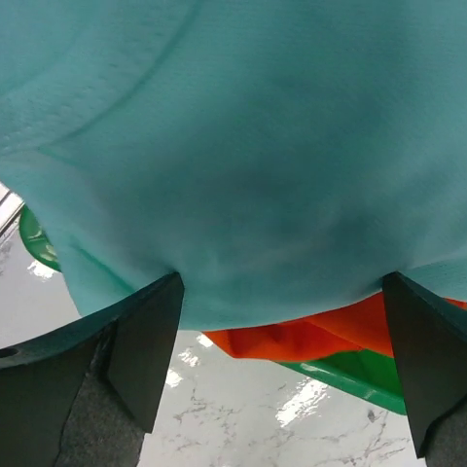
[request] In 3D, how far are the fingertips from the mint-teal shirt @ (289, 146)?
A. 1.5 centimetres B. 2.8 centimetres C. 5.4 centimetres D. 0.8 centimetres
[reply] C
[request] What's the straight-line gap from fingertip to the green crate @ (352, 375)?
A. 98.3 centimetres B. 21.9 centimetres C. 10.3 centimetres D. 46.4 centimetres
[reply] C
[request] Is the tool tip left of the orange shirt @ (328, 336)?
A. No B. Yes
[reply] B
